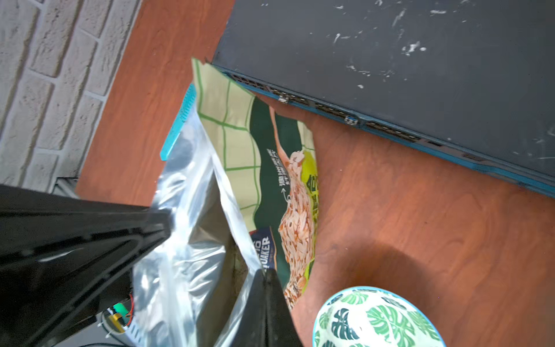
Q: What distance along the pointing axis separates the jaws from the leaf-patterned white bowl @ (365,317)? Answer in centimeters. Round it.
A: about 7 cm
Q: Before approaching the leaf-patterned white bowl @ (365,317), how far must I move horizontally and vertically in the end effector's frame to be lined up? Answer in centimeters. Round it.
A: right by 12 cm, down by 17 cm
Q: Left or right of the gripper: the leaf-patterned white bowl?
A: right
